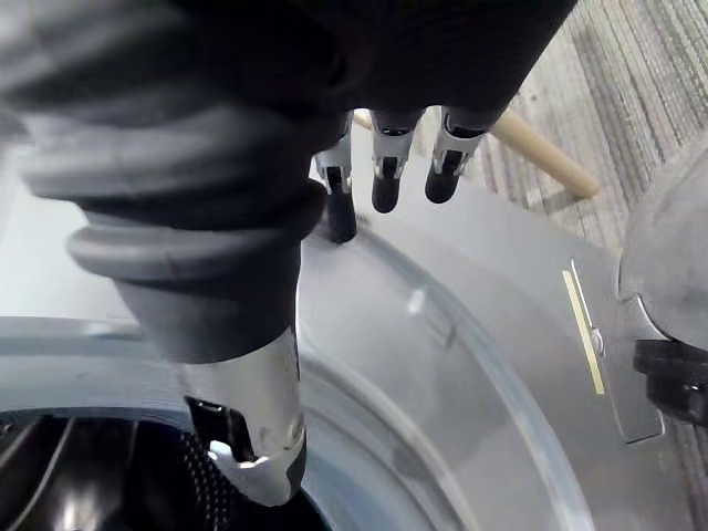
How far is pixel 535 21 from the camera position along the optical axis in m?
0.056

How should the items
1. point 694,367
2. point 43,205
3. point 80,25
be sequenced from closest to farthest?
point 80,25 < point 43,205 < point 694,367

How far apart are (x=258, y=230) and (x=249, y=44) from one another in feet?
0.078

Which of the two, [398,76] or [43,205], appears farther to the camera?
[43,205]

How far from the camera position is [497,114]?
0.330 ft

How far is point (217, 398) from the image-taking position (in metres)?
0.062

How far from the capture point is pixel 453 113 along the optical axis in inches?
3.81

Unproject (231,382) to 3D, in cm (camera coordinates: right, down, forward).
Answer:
(-2.1, 1.9, 6.1)

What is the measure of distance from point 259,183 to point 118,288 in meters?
0.029

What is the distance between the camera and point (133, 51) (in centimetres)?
3.5

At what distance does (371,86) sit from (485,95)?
33mm

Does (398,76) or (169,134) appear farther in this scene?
(398,76)

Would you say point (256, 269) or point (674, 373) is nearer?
point (256, 269)

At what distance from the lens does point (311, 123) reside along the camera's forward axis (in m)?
0.051

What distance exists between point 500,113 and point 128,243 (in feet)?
0.342

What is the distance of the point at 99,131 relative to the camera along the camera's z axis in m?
0.042

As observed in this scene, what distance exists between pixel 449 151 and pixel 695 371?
18.2cm

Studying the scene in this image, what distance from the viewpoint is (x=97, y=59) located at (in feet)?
0.116

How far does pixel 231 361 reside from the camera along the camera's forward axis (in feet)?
0.196

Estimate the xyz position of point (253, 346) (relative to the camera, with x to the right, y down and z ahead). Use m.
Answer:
(-0.017, 0.013, 0.062)

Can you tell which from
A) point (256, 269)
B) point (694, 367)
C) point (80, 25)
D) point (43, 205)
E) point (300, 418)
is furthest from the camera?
point (694, 367)

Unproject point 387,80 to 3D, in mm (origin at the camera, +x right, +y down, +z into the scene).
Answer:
(8, -37, 62)

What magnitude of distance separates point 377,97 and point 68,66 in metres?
0.050
